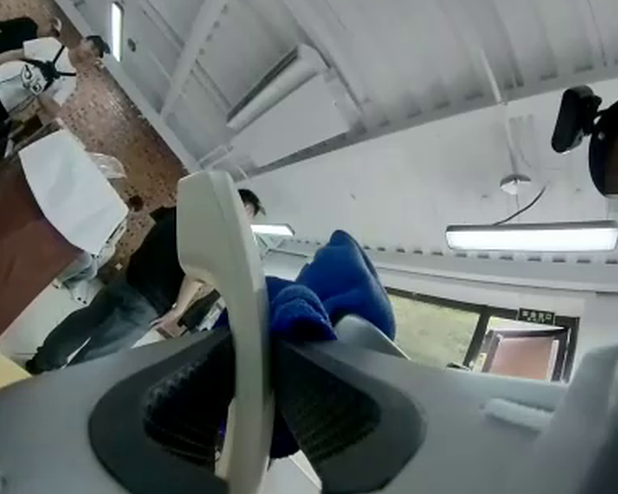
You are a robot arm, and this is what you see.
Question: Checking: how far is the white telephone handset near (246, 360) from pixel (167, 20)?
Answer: Roughly 3.77m.

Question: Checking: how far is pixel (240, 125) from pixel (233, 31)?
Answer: Roughly 1.01m.

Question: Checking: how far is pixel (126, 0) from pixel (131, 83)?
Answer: Roughly 1.55m.

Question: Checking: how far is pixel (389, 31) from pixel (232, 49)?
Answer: Roughly 1.64m.

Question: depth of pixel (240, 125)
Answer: Looks like 2.44m.

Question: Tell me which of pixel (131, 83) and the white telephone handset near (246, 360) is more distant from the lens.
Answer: Pixel (131, 83) lies farther out.

